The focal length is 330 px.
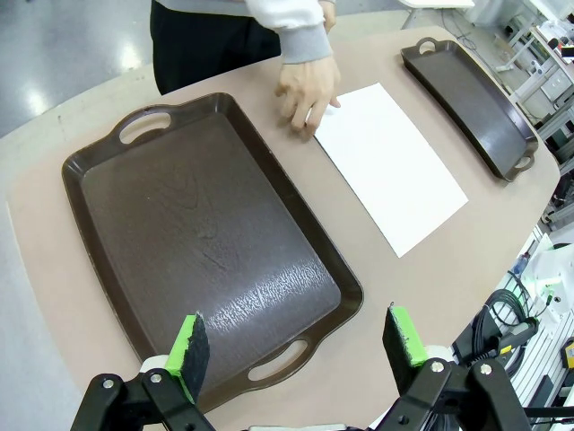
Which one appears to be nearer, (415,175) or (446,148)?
(415,175)

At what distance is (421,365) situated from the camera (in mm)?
89

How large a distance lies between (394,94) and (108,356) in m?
0.679

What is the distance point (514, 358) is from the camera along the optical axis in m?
0.616

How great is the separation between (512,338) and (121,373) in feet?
2.551

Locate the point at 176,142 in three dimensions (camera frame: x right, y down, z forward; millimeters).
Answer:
(-166, -116, 460)

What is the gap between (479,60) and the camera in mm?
2382

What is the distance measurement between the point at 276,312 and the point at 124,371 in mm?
214

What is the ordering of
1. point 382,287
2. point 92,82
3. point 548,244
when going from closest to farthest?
point 382,287 < point 548,244 < point 92,82

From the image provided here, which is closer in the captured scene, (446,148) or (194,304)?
(194,304)

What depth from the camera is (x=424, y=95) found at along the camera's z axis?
2.095ft

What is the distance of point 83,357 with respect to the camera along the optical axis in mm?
332

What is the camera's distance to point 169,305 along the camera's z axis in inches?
14.88

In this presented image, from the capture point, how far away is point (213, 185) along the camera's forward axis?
1.472 ft

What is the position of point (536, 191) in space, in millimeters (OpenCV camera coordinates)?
(623, -69, 635)

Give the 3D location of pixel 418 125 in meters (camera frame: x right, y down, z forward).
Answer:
(0.265, -0.189, 0.597)

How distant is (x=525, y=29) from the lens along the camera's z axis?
246.6 cm

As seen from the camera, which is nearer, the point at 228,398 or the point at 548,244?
the point at 228,398

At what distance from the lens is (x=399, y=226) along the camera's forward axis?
0.499m

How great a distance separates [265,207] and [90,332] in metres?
0.296

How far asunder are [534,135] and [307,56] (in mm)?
681

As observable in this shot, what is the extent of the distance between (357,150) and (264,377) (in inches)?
15.07

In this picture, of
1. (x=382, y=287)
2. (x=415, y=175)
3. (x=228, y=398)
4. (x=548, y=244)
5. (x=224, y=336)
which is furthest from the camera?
(x=548, y=244)
